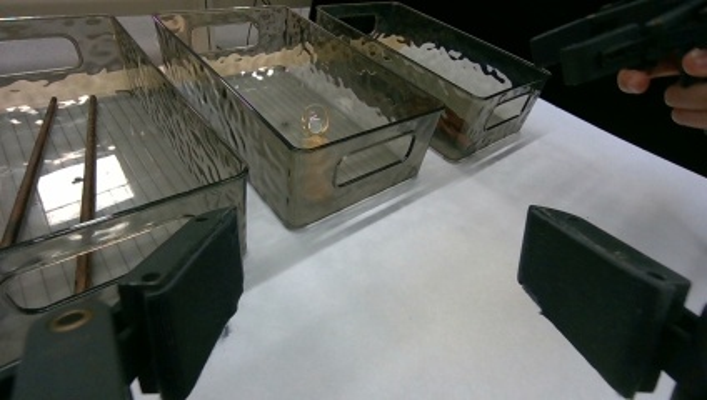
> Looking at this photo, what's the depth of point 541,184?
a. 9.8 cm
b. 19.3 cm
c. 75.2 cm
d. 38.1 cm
d
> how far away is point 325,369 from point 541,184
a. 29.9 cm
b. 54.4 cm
a
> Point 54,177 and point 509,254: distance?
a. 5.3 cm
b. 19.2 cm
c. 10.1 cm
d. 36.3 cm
d
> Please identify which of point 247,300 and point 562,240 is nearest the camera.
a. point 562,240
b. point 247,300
a
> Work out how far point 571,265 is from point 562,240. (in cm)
0.6 cm.
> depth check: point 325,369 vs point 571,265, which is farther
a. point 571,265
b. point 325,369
b
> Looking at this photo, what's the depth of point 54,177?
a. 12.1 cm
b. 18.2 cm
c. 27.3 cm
c
